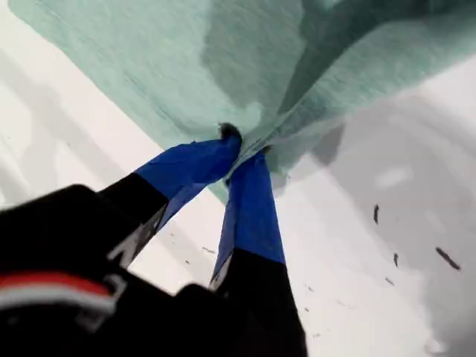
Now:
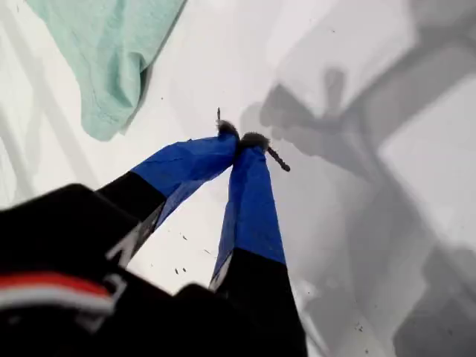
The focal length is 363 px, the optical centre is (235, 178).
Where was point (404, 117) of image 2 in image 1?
out of view
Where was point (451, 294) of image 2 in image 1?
out of view
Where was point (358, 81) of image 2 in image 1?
out of view
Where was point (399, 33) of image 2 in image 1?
out of view
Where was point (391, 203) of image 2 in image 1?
out of view
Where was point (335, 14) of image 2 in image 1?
out of view
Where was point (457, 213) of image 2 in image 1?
out of view
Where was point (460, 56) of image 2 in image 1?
out of view
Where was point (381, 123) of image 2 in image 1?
out of view
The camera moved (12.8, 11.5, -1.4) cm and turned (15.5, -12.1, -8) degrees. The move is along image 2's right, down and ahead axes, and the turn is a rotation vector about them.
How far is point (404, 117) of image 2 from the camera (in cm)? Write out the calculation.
Match in image 1: out of view, so can't triangulate
Depth ≈ 16.1 cm
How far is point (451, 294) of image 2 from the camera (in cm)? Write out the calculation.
Match in image 1: out of view, so can't triangulate
Depth ≈ 16.8 cm
